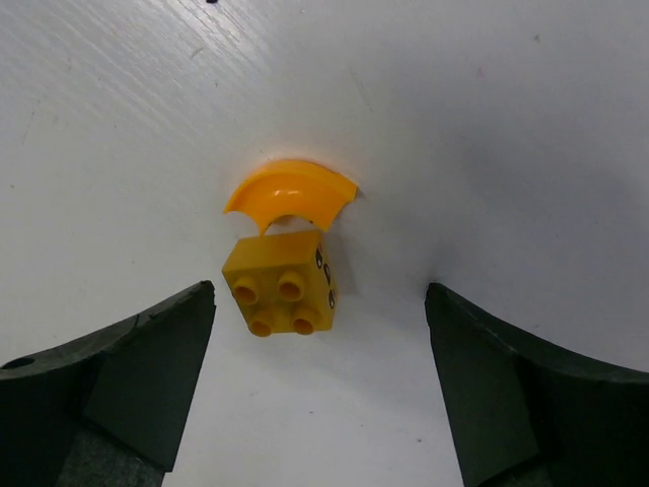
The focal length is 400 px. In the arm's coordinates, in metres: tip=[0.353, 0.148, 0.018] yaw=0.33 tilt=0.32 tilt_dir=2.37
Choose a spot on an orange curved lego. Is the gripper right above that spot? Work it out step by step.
Orange curved lego: pixel (285, 188)
Going straight down, the gripper lands at: (318, 290)
Error right in the picture ≈ -0.009 m
Error up in the picture ≈ 0.042 m
Picture right, in the arm's axes = (cos(yaw), sin(yaw)) = (cos(0.33), sin(0.33)) = (0.946, 0.324)
Picture up, in the arm's axes = (-sin(yaw), cos(yaw)) = (-0.324, 0.946)
Move = error right · picture right + error up · picture up = -0.009 · (0.946, 0.324) + 0.042 · (-0.324, 0.946) = (-0.022, 0.037) m
Goal = tip + move = (0.353, 0.148) + (-0.022, 0.037) = (0.331, 0.185) m
Distance to move = √((-0.022)² + 0.037²) = 0.043 m
Lined up (within 0.02 m)? 0.043 ≥ 0.02, so no
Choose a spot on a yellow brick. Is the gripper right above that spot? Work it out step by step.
Yellow brick: pixel (278, 276)
Going straight down, the gripper lands at: (318, 290)
Error right in the picture ≈ -0.010 m
Error up in the picture ≈ 0.016 m
Picture right, in the arm's axes = (cos(yaw), sin(yaw)) = (cos(0.33), sin(0.33)) = (0.946, 0.324)
Picture up, in the arm's axes = (-sin(yaw), cos(yaw)) = (-0.324, 0.946)
Move = error right · picture right + error up · picture up = -0.010 · (0.946, 0.324) + 0.016 · (-0.324, 0.946) = (-0.015, 0.012) m
Goal = tip + move = (0.353, 0.148) + (-0.015, 0.012) = (0.338, 0.160) m
Distance to move = √((-0.015)² + 0.012²) = 0.019 m
Lined up (within 0.02 m)? 0.019 < 0.02, so yes
